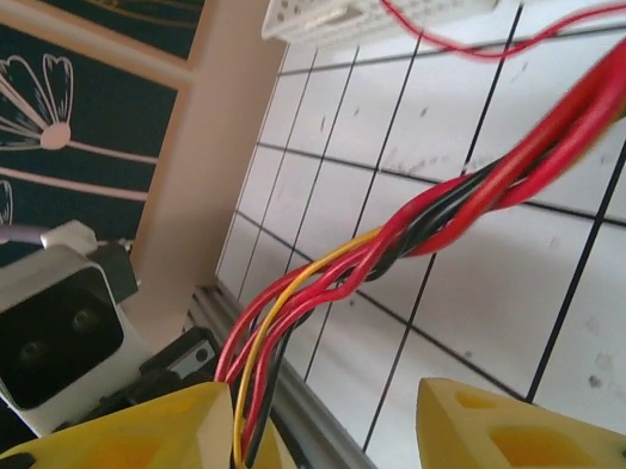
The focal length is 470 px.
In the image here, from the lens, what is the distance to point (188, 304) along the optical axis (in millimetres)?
761

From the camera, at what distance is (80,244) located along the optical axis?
179 mm

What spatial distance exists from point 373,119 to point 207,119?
14.27 inches

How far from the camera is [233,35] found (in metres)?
0.697

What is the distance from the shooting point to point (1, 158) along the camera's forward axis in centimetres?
60.6

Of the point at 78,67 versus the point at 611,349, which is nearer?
the point at 611,349

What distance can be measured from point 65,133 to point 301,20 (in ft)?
1.297

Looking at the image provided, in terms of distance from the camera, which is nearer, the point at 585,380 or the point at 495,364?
the point at 585,380

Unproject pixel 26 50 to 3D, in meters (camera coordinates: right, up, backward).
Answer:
(-0.363, 0.234, -0.592)

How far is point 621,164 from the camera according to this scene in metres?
0.227

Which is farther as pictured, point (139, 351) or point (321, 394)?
point (321, 394)

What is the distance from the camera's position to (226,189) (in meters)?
0.744

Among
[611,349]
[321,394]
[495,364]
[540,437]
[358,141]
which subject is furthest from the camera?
[358,141]

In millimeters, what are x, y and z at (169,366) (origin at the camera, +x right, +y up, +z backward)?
(-63, -58, -206)

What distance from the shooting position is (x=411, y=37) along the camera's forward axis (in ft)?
1.316

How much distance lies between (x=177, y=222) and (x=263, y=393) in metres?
0.619

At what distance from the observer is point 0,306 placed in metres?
0.143

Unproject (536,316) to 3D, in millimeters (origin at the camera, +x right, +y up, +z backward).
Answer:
(118, -43, -248)

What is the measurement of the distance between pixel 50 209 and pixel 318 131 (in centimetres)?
39.6

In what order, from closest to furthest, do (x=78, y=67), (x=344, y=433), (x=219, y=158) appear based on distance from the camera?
(x=344, y=433) → (x=78, y=67) → (x=219, y=158)

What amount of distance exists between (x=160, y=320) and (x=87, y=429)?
714 mm

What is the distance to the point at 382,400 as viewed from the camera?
335 mm

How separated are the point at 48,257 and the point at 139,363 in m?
0.057
